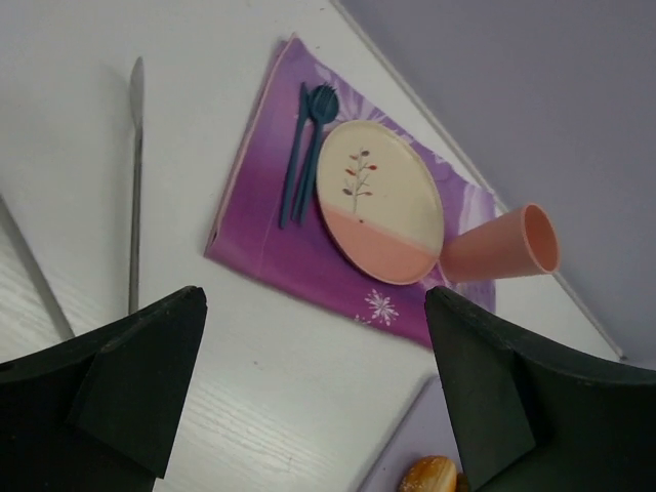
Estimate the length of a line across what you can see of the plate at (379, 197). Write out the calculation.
Physical size: about 20.7 cm
Edges: (341, 125), (418, 280)
Size in the image = sqrt((418 - 341)^2 + (280 - 125)^2) = 173 px
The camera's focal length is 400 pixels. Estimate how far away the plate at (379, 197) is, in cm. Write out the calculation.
Distance = focal length * physical size / size in the image = 400 * 20.7 / 173 = 47.9 cm
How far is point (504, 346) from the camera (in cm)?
8.7
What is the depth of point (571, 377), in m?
0.065
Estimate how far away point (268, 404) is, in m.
0.344
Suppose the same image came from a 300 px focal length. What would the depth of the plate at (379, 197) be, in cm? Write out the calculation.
Distance = focal length * physical size / size in the image = 300 * 20.7 / 173 = 35.9 cm
